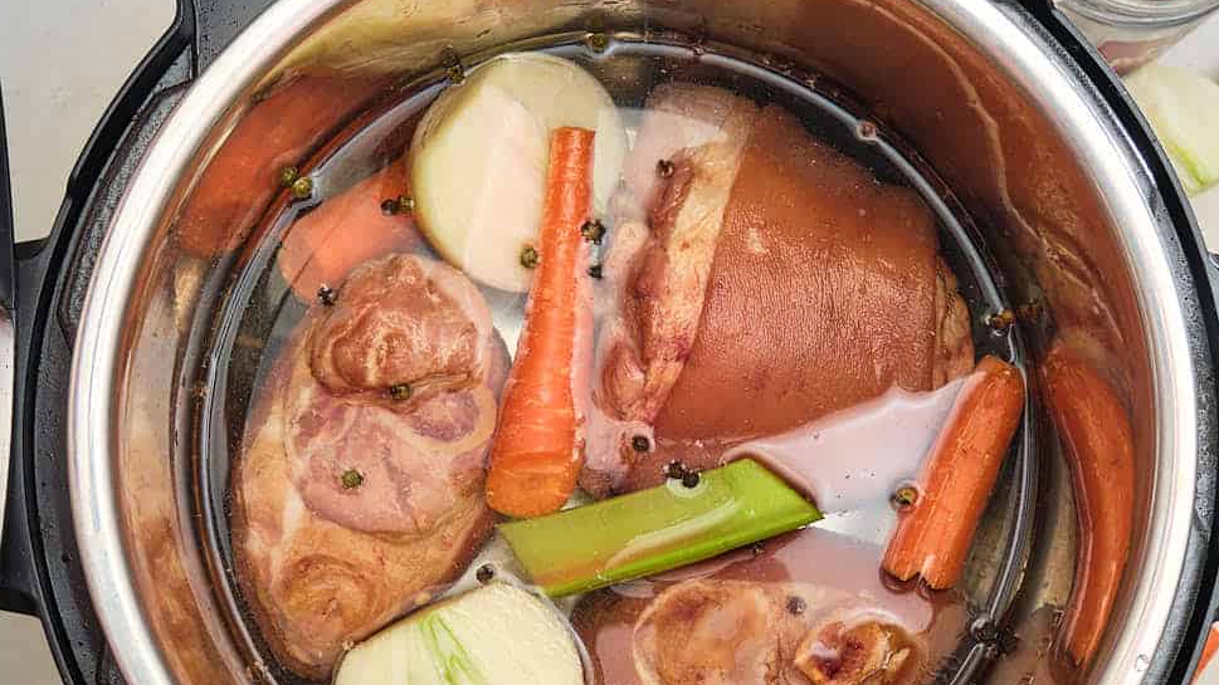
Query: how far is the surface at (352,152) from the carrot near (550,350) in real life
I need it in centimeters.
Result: 7.1
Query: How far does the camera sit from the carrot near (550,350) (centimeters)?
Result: 46.5
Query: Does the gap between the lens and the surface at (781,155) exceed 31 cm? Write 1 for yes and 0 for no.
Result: 1
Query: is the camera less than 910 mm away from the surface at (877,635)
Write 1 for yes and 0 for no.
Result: 1
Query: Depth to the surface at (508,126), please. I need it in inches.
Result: 18.1
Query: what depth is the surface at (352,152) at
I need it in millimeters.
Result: 472
